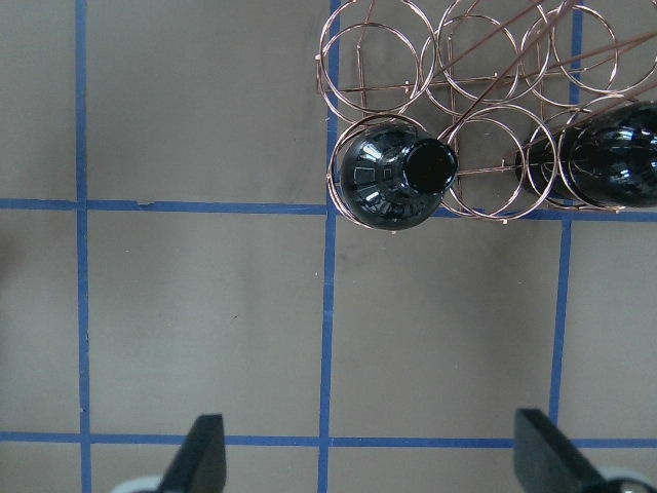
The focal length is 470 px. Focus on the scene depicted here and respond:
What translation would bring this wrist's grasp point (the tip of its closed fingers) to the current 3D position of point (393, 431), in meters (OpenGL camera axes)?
(0.050, -0.135, -0.330)

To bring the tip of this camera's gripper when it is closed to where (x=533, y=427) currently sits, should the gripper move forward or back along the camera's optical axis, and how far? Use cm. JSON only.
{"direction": "back", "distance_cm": 2.8}

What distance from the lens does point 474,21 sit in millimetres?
457

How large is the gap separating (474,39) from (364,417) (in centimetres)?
39.1

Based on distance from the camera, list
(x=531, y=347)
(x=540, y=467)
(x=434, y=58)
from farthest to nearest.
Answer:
1. (x=531, y=347)
2. (x=434, y=58)
3. (x=540, y=467)

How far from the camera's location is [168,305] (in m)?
0.47

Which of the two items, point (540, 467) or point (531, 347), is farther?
point (531, 347)

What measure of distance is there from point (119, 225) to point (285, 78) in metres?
0.22

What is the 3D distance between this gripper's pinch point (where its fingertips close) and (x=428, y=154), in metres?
0.12

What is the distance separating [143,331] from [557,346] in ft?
1.38

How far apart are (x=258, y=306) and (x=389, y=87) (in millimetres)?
251

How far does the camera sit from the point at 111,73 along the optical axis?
1.485 feet

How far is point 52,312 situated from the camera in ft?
1.55

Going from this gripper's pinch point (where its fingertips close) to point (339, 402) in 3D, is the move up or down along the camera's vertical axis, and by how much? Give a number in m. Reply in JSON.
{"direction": "down", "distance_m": 0.102}

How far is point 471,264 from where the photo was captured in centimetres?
47.6

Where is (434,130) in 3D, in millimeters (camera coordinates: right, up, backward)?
(98, 110, -465)

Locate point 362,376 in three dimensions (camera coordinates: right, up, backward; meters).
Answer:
(0.029, -0.136, -0.484)

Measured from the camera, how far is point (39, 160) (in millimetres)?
458

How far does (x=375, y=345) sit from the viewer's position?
18.94 inches

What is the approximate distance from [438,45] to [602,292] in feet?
0.96

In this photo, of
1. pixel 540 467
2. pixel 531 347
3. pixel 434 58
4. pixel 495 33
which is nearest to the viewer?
pixel 540 467

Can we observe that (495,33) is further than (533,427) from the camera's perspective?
Yes

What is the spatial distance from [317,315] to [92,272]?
22.7cm

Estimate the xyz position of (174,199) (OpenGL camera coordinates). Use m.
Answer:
(-0.157, 0.043, -0.465)

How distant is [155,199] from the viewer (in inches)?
18.28

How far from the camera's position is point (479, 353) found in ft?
1.59
